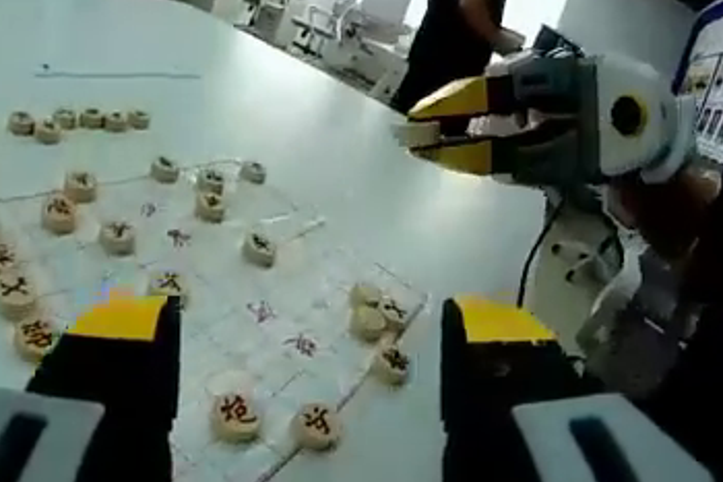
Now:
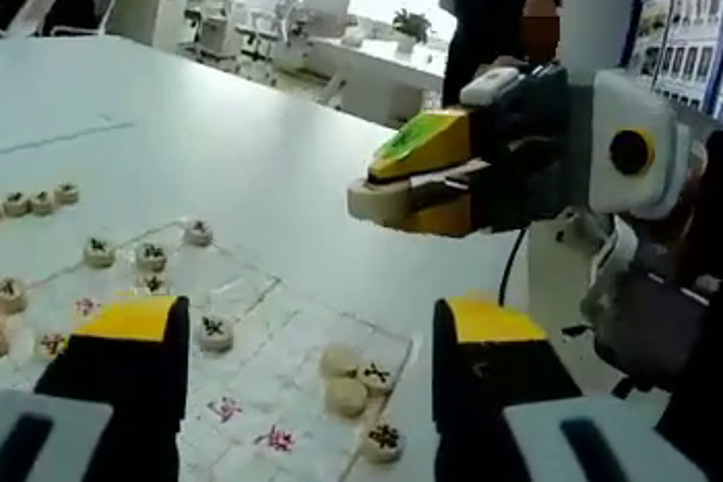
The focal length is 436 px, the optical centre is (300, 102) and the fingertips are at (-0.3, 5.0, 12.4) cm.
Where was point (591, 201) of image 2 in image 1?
[601, 165]
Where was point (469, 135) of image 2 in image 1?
[487, 94]
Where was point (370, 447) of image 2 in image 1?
[382, 367]
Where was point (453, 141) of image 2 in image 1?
[473, 97]
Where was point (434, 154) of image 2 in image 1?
[458, 104]
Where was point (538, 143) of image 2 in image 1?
[554, 120]
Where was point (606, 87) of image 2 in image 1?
[610, 65]
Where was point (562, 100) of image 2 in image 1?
[574, 78]
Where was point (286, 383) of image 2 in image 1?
[317, 303]
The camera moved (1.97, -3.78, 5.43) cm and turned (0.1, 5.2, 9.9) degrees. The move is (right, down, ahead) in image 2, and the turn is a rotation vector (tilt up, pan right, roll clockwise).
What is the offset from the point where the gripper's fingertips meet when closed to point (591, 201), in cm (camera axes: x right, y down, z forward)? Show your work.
Match in image 1: (601, 165)
Lens distortion: too large to triangulate
Depth by eye ≈ 16.9 cm
Right of the camera ≈ 13.8 cm
Down from the camera ≈ 4.7 cm
From the fingertips = (right, down, depth) - fingertips = (13.8, 4.7, 16.9) - (-0.3, 5.0, 12.4) = (14.1, -0.3, 4.5) cm
Between the fingers? no
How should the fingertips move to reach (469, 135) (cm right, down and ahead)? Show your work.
Match in image 1: (487, 94)
Lens distortion: too large to triangulate
Depth by eye ≈ 17.4 cm
Right of the camera ≈ 7.2 cm
Down from the camera ≈ 1.4 cm
From the fingertips = (right, down, depth) - fingertips = (7.2, 1.4, 17.4) - (-0.3, 5.0, 12.4) = (7.5, -3.6, 5.0) cm
Between the fingers? no
